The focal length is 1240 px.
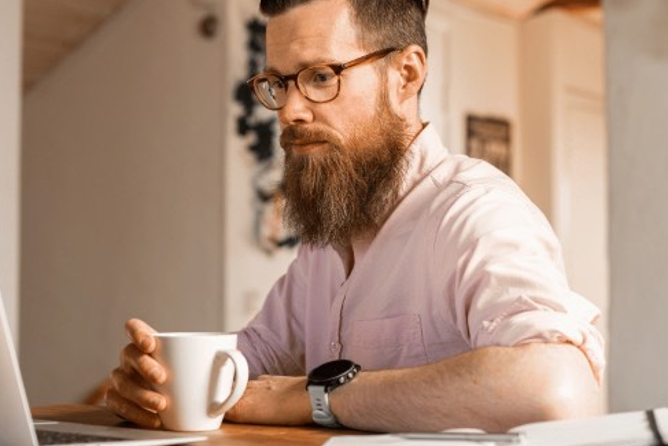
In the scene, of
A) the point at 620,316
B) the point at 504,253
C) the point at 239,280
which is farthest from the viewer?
the point at 239,280

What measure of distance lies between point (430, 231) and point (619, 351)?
236 centimetres

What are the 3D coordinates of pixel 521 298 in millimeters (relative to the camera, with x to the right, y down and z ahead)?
(229, 92, 1528)

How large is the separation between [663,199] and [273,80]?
2.34 m

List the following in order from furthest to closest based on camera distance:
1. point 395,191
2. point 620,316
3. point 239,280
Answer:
point 239,280, point 620,316, point 395,191

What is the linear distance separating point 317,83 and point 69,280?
12.6ft

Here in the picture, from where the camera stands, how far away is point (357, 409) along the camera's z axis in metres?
1.50

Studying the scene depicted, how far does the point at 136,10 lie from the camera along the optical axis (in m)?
5.33

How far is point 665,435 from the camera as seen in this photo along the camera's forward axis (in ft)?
3.44

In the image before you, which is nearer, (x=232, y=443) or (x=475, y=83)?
(x=232, y=443)

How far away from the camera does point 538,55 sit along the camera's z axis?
6.99 m

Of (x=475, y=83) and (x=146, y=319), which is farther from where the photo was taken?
(x=475, y=83)

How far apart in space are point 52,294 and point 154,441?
4.40 metres

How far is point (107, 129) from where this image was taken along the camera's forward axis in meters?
5.41

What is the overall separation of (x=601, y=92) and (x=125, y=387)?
6315 mm

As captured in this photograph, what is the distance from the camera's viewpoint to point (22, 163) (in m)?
5.66

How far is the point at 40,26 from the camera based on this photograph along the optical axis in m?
5.25

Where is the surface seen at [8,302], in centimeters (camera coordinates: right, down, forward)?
(-99, 24, 375)

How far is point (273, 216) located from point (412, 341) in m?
3.34

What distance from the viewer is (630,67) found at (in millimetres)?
4000

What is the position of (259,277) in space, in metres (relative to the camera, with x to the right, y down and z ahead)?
(-0.30, 0.23, 5.10)

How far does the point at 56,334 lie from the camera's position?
553 cm

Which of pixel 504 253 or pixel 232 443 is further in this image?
pixel 504 253
